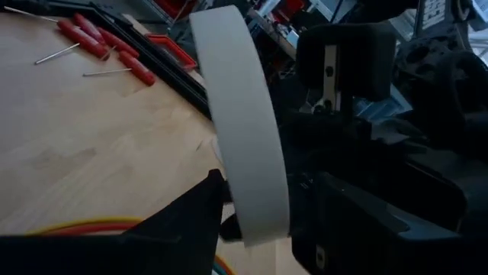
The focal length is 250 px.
### Which way to the white tape roll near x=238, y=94 from the tool tip, left or right? Reply in plain English.
The lateral correction needed for the white tape roll is to the left.

### How much distance separates the camera from the white tape roll? Reply in plain English.
Along the camera's viewing axis, the white tape roll is 3.2 inches out.

### Quick one: in the hand's frame, is the white tape roll up or down from the tool line, and how far? Reply in plain English.
To line the gripper up with the white tape roll in its own frame, it must move 1.6 inches up.

